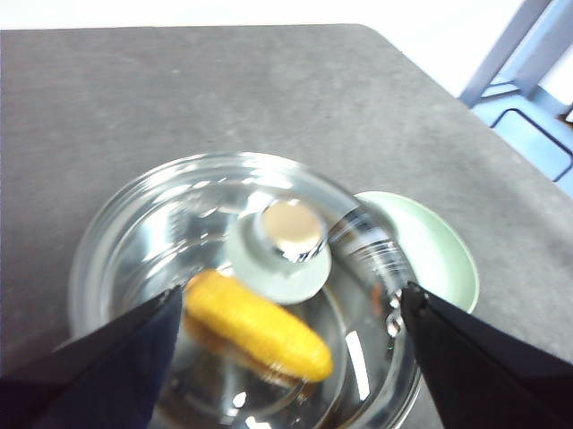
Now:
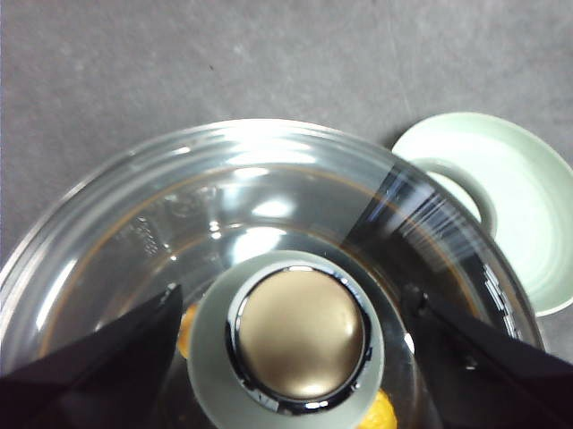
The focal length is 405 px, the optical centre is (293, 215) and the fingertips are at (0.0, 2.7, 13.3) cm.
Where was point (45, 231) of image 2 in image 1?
[120, 198]
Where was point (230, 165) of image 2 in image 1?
[241, 181]
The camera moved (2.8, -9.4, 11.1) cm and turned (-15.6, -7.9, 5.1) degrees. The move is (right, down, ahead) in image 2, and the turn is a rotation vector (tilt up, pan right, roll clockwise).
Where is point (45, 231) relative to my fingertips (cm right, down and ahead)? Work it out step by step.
In image 1: (120, 198)
Lens distortion: small
Without the rotation = (120, 198) rotated by (15.6, 7.9, -5.1) degrees = (171, 100)
Parallax in y = 100 - 231 = -131 px
Pixels from centre = 100 - 215 = -115 px
Depth = (focal length * move down - pixels from centre * move ahead) / parallax = (405 * (-9.4) - (-115) * 11.1) / (-131) = (-3807 - (-1276.5)) / (-131) = -2530.5 / (-131) = 19.3 cm
Right of the camera = (x - centre x) * depth / focal length = (45 - 293) * 19.3 / 405 = -11.8 cm
Down from the camera = (y - centre y) * depth / focal length = (231 - 215) * 19.3 / 405 = 0.8 cm
From the fingertips = (right, down, depth) - fingertips = (-11.8, 0.8, 19.3) - (0.0, 2.7, 13.3) = (-11.8, -1.9, 6.0) cm
Between the fingers? no
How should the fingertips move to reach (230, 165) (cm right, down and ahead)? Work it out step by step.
In image 1: (241, 181)
Lens distortion: small
Without the rotation = (241, 181) rotated by (15.6, 7.9, -5.1) degrees = (288, 68)
Parallax in y = 68 - 165 = -97 px
Pixels from centre = 68 - 215 = -147 px
Depth = (focal length * move down - pixels from centre * move ahead) / parallax = (405 * (-9.4) - (-147) * 11.1) / (-97) = (-3807 - (-1631.7)) / (-97) = -2175.3 / (-97) = 22.4 cm
Right of the camera = (x - centre x) * depth / focal length = (230 - 293) * 22.4 / 405 = -3.5 cm
Down from the camera = (y - centre y) * depth / focal length = (165 - 215) * 22.4 / 405 = -2.8 cm
From the fingertips = (right, down, depth) - fingertips = (-3.5, -2.8, 22.4) - (0.0, 2.7, 13.3) = (-3.5, -5.5, 9.1) cm
Between the fingers? no
